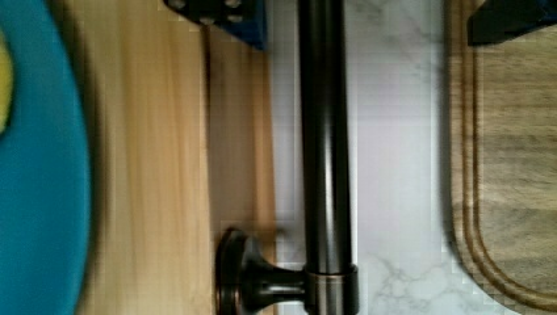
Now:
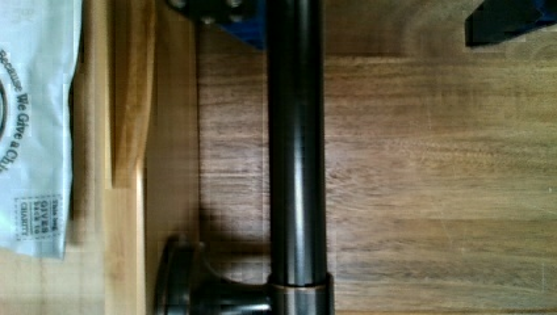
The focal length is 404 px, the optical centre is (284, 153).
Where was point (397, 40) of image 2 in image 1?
out of view
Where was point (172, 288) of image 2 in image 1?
moved
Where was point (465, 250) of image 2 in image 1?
out of view
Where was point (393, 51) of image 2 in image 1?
out of view
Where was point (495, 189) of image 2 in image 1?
out of view
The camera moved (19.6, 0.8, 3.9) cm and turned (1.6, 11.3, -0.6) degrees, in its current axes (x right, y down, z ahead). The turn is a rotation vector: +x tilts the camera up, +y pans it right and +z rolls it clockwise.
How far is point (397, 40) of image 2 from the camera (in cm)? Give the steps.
Same point in image 1: out of view, so can't triangulate
Depth by eye ≈ 21.8 cm
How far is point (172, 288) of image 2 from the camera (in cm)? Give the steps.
Same point in image 1: it moved, so can't triangulate
Depth by eye ≈ 15.1 cm
